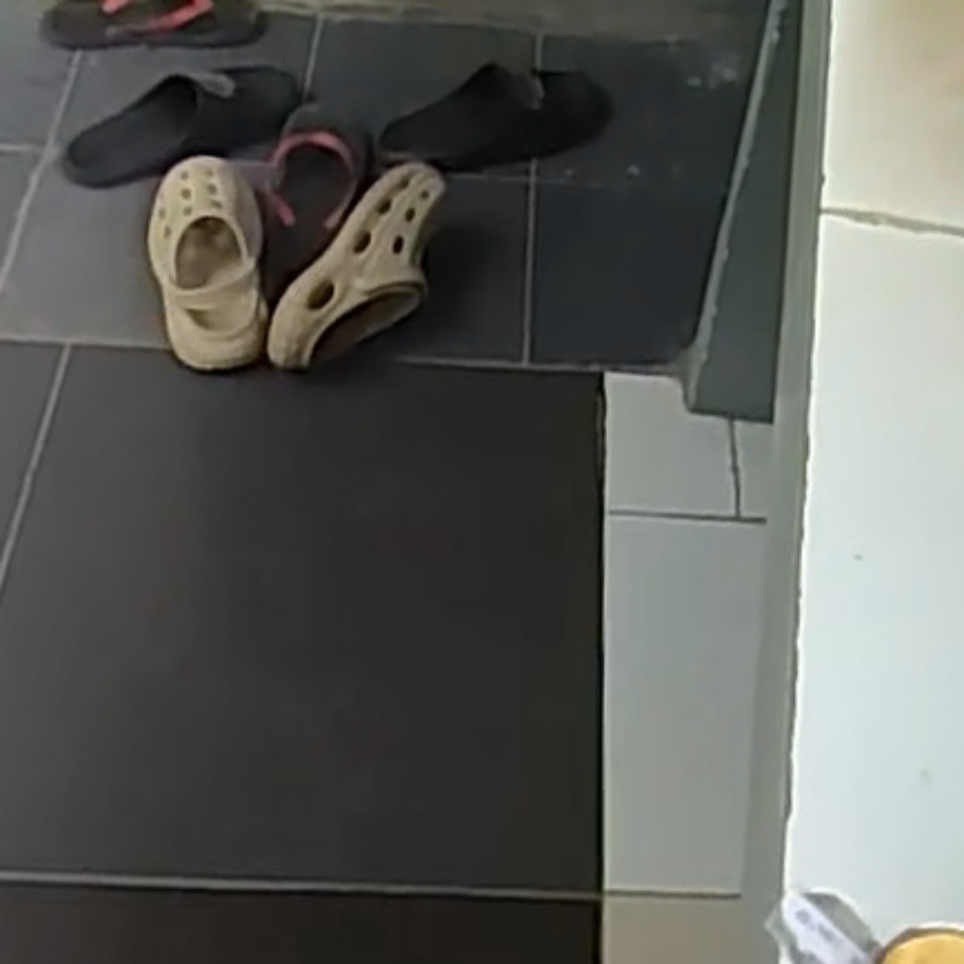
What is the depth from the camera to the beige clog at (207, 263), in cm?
176.9
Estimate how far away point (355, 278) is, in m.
1.680
